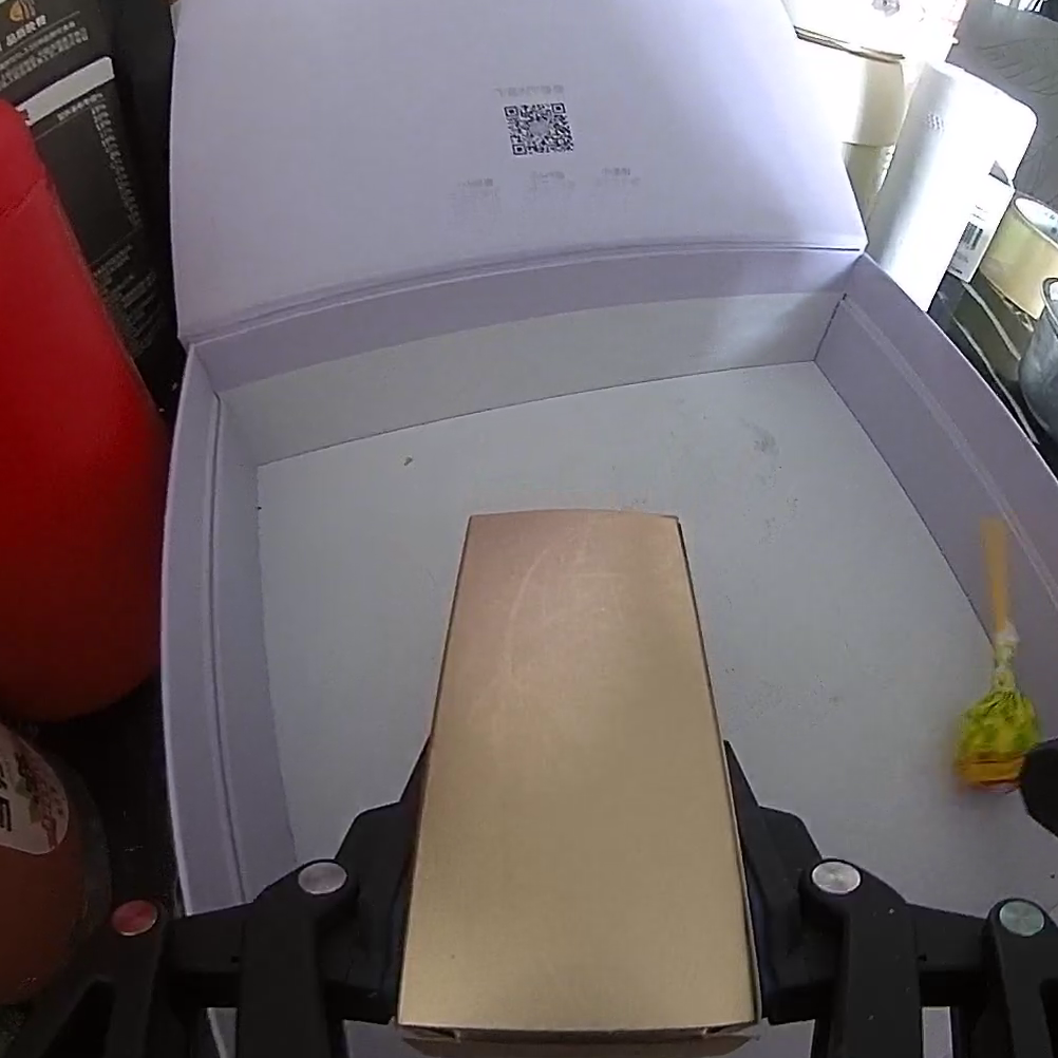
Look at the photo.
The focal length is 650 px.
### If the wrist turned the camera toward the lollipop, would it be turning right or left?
Right

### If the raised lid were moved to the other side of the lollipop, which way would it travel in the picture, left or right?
Right

